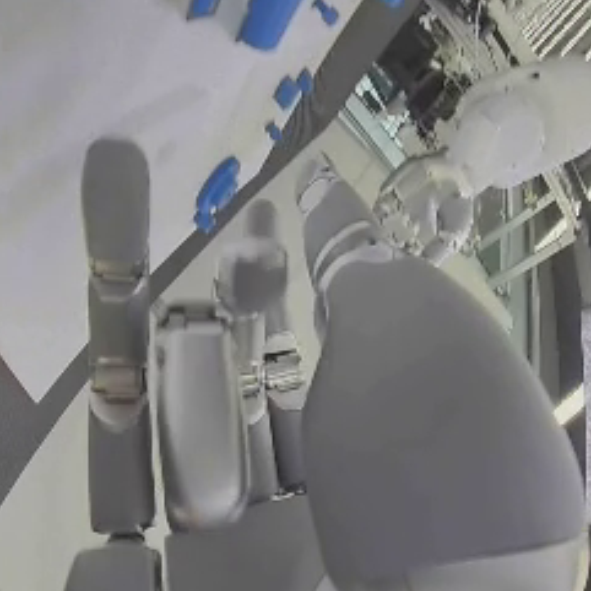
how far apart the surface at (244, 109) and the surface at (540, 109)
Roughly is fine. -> 32 centimeters.
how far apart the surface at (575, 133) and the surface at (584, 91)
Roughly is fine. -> 4 centimeters.
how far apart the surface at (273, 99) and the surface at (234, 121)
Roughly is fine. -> 6 centimeters.
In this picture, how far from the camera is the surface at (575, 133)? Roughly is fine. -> 28 centimeters.
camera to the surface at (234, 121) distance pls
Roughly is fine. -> 28 centimeters.
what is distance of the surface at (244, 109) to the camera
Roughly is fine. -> 28 centimeters.
